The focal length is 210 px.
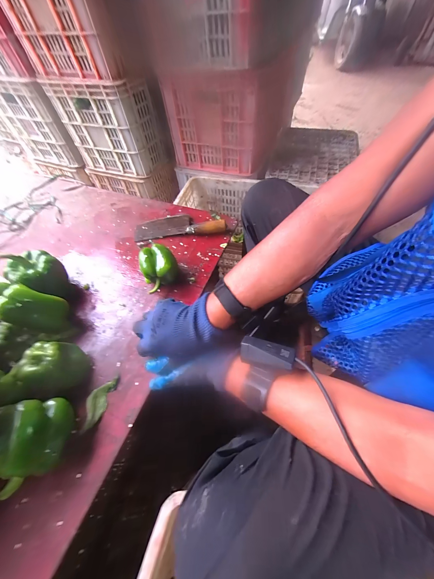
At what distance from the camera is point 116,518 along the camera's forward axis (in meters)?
0.514

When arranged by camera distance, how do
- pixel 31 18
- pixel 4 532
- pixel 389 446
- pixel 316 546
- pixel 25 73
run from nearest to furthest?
1. pixel 316 546
2. pixel 389 446
3. pixel 4 532
4. pixel 31 18
5. pixel 25 73

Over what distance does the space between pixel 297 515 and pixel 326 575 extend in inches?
1.35

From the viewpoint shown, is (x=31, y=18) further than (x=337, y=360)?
Yes

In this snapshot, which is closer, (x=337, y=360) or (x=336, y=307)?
(x=336, y=307)

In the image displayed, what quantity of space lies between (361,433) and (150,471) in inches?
23.70

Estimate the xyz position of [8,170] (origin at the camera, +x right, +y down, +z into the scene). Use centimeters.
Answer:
(-146.1, -83.4, 146.1)

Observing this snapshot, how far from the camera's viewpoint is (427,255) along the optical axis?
0.476 feet

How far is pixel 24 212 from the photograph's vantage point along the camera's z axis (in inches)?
24.64

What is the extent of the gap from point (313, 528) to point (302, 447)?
7.5cm

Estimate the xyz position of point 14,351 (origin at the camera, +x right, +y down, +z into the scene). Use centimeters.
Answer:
(-35.4, 10.8, 36.4)

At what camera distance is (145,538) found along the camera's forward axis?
492 mm

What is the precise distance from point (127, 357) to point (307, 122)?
217.0 centimetres

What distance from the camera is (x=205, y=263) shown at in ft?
1.629

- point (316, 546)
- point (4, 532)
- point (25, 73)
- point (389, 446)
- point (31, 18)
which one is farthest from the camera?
point (25, 73)

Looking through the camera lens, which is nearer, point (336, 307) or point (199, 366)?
point (336, 307)

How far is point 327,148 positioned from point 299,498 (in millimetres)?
1126

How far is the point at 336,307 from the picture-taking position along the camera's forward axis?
240mm

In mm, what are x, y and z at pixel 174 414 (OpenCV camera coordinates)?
(-137, 402, 670)

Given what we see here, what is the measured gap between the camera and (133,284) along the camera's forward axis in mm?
473

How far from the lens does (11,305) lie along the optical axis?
0.343m

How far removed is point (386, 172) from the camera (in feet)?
0.584

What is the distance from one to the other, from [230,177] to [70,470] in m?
0.894
